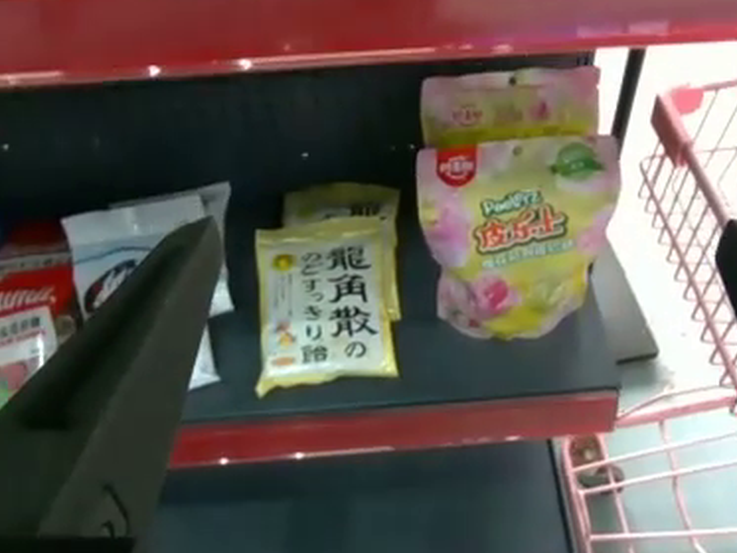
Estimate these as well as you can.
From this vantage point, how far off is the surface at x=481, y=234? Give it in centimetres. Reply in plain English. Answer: It's about 55.7 centimetres away.
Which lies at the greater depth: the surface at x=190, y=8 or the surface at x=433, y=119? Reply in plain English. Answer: The surface at x=433, y=119, by depth.
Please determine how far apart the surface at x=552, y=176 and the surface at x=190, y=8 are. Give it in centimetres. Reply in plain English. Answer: Approximately 34.6 centimetres.
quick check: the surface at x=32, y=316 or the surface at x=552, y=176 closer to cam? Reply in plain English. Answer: The surface at x=552, y=176 is nearer the lens.
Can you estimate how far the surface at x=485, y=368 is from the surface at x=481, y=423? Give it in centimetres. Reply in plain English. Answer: Roughly 5.4 centimetres.
